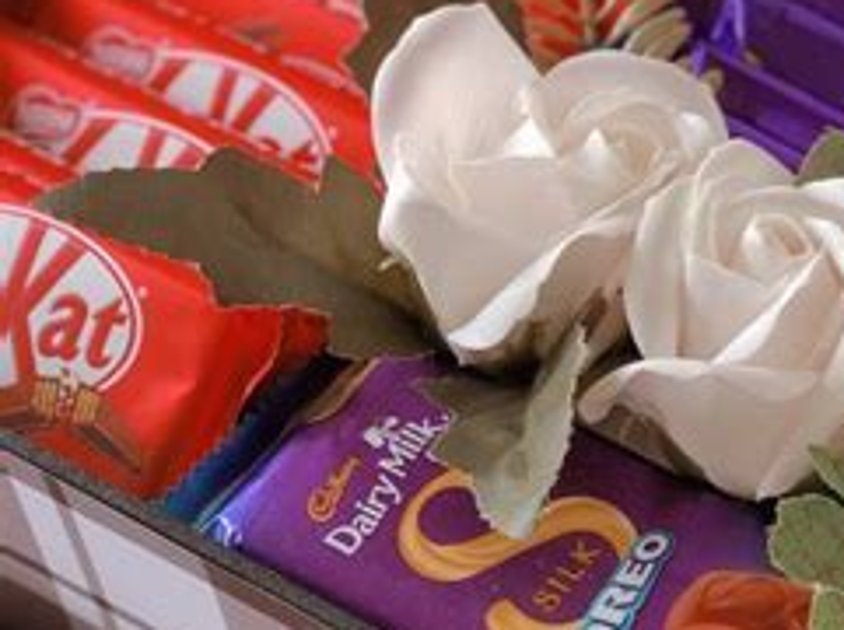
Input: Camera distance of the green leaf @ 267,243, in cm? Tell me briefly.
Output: From the viewpoint of this photo, the green leaf @ 267,243 is 82.4 centimetres away.
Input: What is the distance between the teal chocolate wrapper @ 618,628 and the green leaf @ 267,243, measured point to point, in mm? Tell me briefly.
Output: The teal chocolate wrapper @ 618,628 and the green leaf @ 267,243 are 89 millimetres apart.
